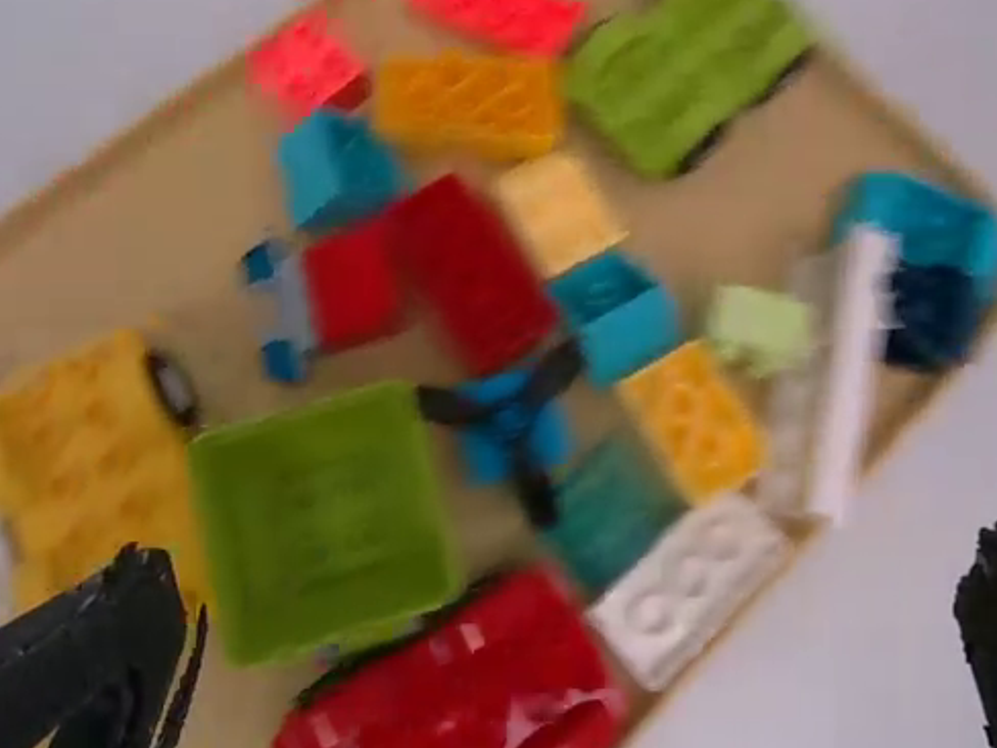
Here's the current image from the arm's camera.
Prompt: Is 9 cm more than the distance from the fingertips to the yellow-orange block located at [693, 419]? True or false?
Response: false

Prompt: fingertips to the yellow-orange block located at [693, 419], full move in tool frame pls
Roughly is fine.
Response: 4 cm to the right / 8 cm down / 15 cm forward

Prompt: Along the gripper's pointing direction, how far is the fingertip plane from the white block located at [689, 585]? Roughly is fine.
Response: around 12 cm

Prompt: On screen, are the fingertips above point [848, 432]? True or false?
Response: false

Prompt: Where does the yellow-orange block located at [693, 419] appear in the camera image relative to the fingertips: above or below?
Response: above

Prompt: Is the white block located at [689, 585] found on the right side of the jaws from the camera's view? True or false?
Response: true

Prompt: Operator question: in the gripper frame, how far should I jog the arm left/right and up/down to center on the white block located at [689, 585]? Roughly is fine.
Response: 4 cm to the right / 12 cm down

